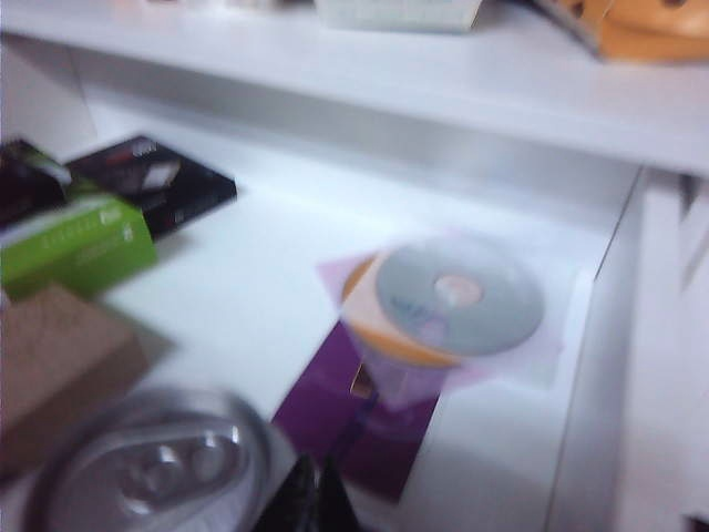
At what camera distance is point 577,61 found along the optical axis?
1.026 feet

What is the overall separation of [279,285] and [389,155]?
0.136m

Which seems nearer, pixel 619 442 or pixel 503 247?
pixel 619 442

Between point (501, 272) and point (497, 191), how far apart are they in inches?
2.43

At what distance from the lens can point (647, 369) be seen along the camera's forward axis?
183 mm

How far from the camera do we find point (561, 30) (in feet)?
1.198

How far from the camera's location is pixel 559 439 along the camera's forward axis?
284 millimetres

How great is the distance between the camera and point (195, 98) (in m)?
0.457

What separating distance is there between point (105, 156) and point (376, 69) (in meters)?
0.298

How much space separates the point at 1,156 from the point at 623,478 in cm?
42.6

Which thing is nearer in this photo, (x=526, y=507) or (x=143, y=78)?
(x=526, y=507)

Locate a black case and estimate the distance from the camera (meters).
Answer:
(156, 178), 0.440 meters

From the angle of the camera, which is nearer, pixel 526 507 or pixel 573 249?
pixel 526 507

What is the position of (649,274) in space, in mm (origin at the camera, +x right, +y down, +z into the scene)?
(128, 4, 225)

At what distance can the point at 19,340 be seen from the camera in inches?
11.25

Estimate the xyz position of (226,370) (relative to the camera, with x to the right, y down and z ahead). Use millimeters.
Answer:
(-85, 68, 320)

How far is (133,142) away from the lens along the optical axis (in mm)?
492

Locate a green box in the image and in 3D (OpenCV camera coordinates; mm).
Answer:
(72, 237), at (-189, -17, 333)

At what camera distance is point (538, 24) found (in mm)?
378
